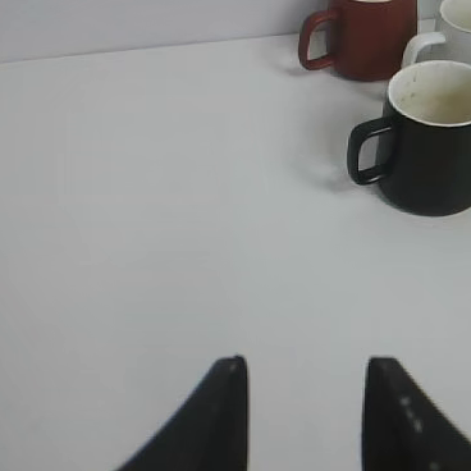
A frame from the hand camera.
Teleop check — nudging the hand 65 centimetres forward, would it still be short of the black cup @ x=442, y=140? no
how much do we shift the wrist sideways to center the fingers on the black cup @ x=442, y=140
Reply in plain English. The horizontal offset in the image from the tool tip to the black cup @ x=442, y=140 is 100 millimetres right.
